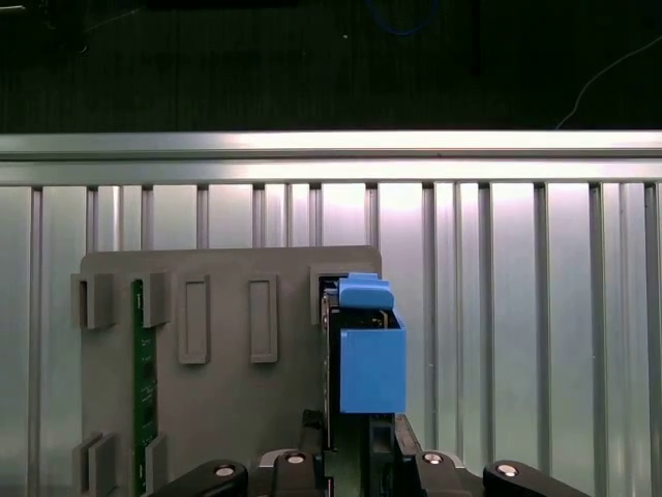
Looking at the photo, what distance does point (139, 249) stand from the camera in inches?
11.13

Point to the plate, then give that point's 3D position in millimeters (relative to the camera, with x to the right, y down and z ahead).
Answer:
[222, 405], at (-73, 102, 273)

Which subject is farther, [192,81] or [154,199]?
[192,81]

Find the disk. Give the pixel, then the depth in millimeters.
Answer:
(371, 367), 123 millimeters

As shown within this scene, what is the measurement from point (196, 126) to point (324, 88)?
1.198 ft

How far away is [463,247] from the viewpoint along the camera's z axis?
287 mm

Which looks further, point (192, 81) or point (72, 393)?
point (192, 81)

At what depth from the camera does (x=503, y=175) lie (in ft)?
0.94

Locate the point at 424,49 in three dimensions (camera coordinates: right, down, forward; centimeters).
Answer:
(25.6, -56.0, 111.5)

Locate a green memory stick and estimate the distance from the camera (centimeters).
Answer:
(146, 384), 26.2 centimeters

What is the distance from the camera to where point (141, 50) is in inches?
43.82

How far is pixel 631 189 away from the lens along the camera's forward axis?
11.37 inches

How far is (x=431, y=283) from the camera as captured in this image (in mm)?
287

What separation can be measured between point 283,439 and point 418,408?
0.310 feet

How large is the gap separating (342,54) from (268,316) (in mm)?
1030

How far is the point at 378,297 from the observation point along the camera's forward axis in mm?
132

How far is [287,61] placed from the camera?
111.2 centimetres

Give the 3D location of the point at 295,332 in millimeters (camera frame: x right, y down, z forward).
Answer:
(-24, 53, 274)

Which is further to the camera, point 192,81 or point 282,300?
point 192,81

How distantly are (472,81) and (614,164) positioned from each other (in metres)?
0.94
